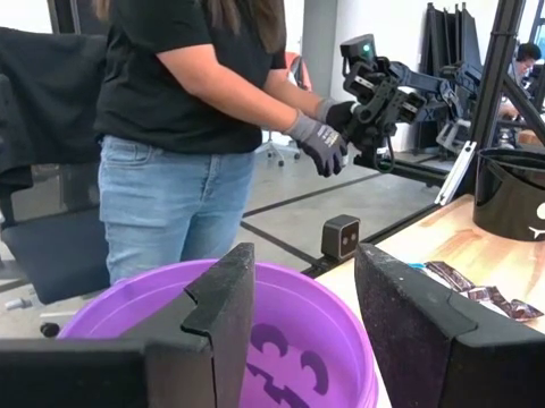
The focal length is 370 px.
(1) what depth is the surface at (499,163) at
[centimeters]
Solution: 52.8 centimetres
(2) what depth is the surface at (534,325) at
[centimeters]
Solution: 33.5 centimetres
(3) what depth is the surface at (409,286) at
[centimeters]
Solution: 7.6 centimetres
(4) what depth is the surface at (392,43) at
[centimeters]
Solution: 408.8 centimetres
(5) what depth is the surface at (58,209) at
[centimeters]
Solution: 107.8 centimetres
